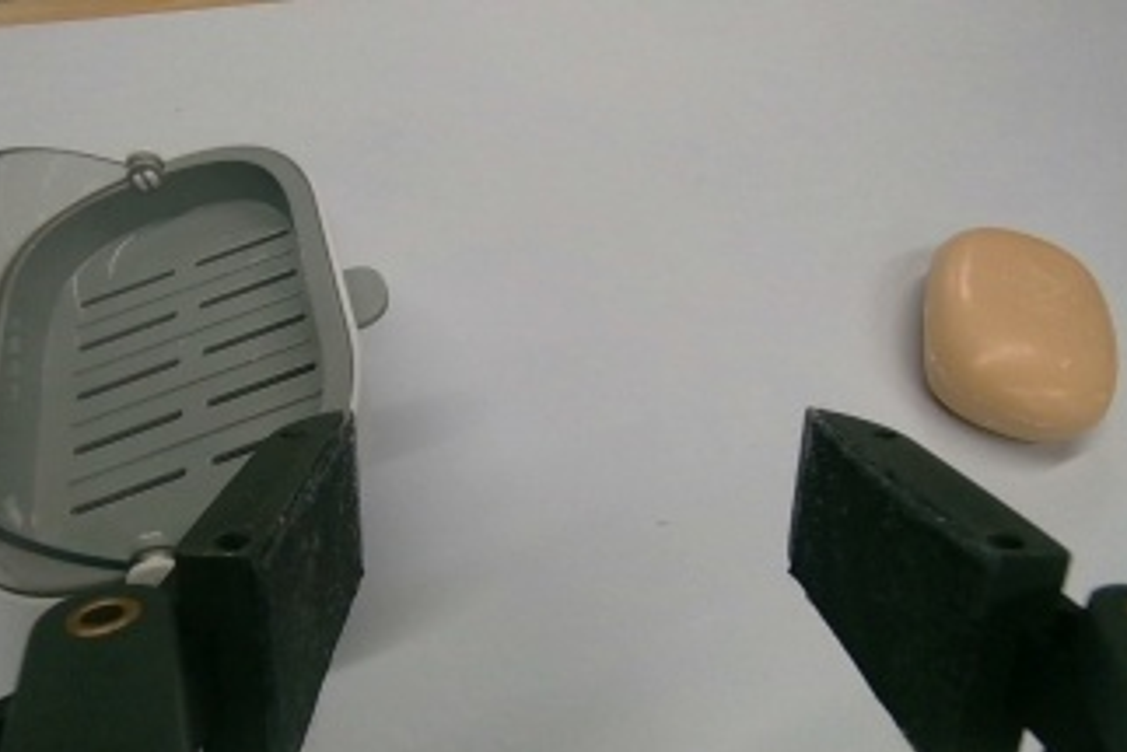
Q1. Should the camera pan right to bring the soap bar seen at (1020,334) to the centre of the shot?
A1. yes

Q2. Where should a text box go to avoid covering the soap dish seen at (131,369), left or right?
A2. right

